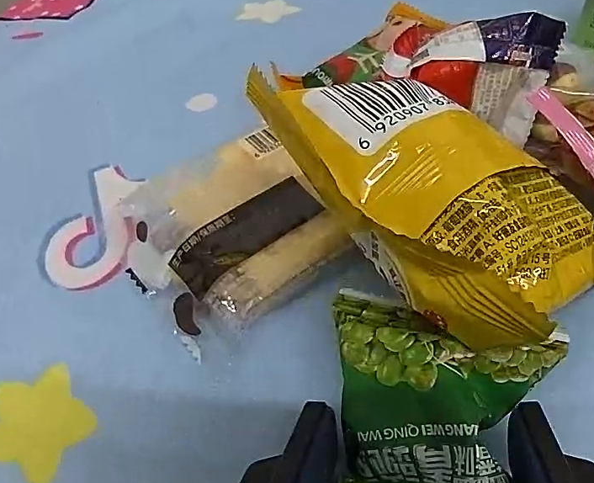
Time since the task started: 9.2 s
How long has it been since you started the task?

It has been 9.2 s since I started the task.

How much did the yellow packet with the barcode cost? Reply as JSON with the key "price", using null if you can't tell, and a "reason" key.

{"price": null, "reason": "I can't tell the price from the photo"}

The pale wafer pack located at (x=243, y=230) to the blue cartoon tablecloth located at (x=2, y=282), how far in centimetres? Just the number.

9

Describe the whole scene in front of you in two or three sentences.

Several packaged snacks are piled on a light blue surface printed with stars and other cartoon shapes. A yellow packet with a barcode lies on top of the pile, with a clear-wrapped pale item to its left and colourful wrappers behind it. A green packet with pictures of peas is near the two dark gripper fingers at the bottom.

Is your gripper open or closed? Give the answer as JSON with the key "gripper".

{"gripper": "open"}

